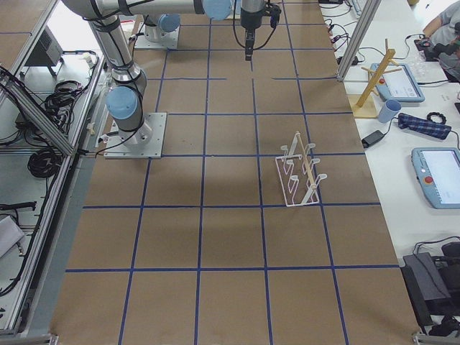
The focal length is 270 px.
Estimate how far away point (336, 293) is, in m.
0.900
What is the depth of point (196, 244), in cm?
98.5
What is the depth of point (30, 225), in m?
1.700
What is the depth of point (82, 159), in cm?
212.2
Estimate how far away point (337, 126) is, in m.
1.253
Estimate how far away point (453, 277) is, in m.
0.887
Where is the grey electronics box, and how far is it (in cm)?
(48, 52), 220.0 cm
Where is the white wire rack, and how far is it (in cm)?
(300, 180), 111.0 cm
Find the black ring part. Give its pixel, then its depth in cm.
(443, 119), 135.3 cm
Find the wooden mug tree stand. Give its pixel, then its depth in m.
(361, 106), 1.397 m
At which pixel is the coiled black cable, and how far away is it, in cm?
(42, 164), 193.9 cm
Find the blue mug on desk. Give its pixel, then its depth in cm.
(390, 108), 129.7 cm
